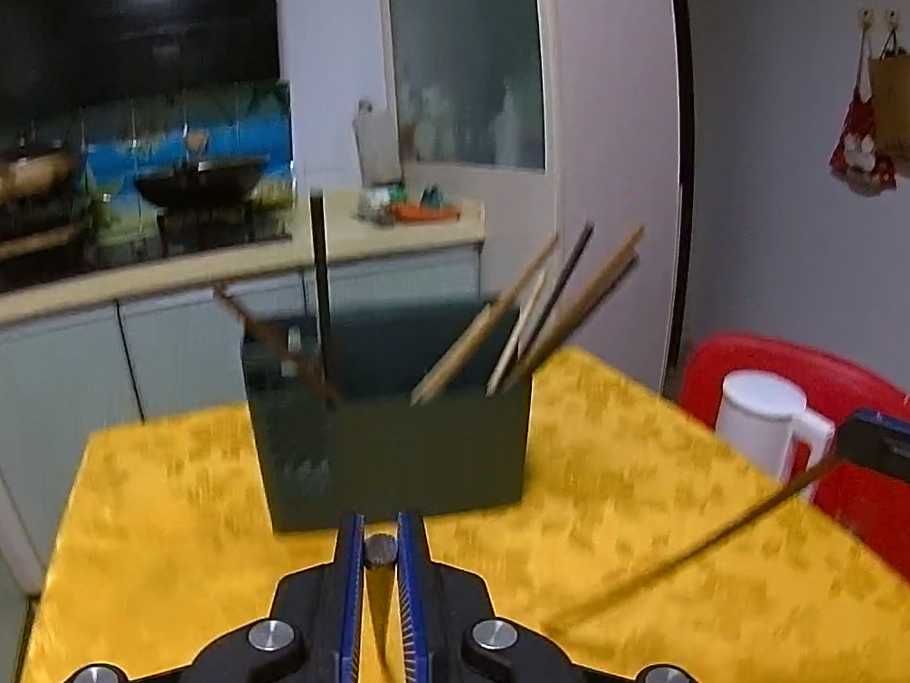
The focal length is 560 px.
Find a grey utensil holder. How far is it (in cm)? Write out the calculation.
Position in the image: (375, 455)
Endpoints: (255, 430), (530, 396)
Span in the image = √((530 − 255)² + (430 − 396)²) = 277 px
Actual span ≈ 20.6 cm
Depth = focal length × actual span ÷ span in the image = 560 × 20.6 ÷ 277 = 41.6 cm
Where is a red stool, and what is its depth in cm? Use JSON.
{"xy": [853, 390], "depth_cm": 62.6}
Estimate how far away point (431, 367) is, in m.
0.44
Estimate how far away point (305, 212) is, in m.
1.45
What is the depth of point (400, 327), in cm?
41.9
